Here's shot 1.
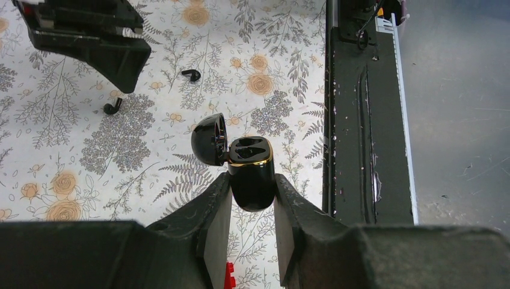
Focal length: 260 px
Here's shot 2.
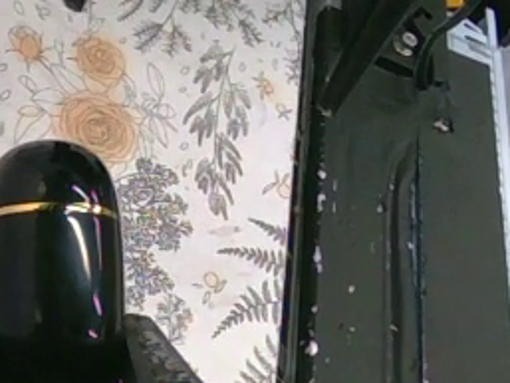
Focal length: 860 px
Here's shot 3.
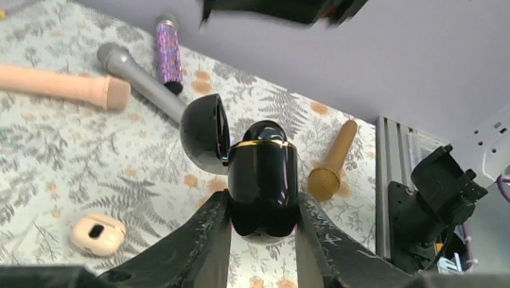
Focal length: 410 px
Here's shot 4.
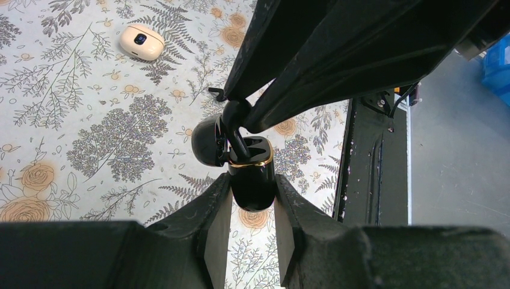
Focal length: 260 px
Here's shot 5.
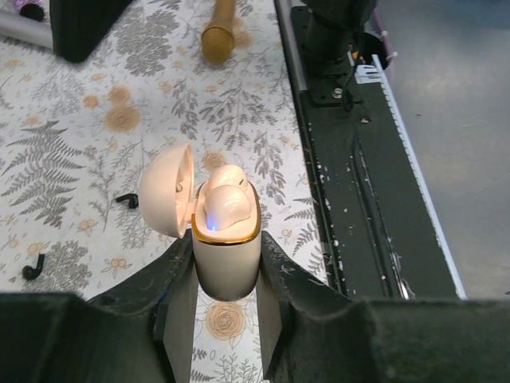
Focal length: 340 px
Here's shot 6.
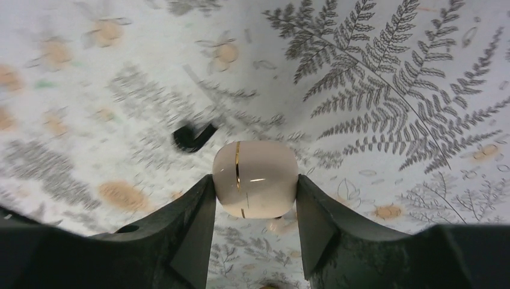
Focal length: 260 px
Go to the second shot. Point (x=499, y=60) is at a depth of 23.6 inches.
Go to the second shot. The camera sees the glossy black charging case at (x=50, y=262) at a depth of 4.6 inches.
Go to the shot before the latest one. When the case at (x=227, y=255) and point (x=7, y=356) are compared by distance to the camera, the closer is point (x=7, y=356).
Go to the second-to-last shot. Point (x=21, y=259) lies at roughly 14.1 inches from the camera.
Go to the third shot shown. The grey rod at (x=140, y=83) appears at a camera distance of 25.8 inches.
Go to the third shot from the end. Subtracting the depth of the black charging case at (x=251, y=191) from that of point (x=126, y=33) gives 8.6 inches.
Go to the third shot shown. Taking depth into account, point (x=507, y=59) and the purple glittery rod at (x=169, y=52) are 24.7 inches apart.
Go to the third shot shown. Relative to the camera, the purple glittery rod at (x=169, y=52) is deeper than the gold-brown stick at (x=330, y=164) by 4.4 inches.
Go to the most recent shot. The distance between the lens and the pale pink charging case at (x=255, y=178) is 4.9 inches.
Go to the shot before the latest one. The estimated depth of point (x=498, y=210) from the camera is 16.9 inches.
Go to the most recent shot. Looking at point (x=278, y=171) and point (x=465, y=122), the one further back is point (x=465, y=122).
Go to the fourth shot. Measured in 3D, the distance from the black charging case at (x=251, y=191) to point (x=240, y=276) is 8.6 inches.
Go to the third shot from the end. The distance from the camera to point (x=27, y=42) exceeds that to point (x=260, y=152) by 7.4 inches.
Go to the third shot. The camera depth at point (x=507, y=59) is 29.3 inches.
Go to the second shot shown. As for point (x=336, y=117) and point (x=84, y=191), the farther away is point (x=336, y=117).
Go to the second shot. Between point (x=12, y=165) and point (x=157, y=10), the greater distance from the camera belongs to point (x=157, y=10).
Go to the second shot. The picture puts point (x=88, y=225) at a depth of 4.8 inches.
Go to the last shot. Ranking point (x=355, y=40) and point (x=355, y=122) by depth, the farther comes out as point (x=355, y=122).
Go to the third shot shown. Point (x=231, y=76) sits 31.8 inches from the camera.
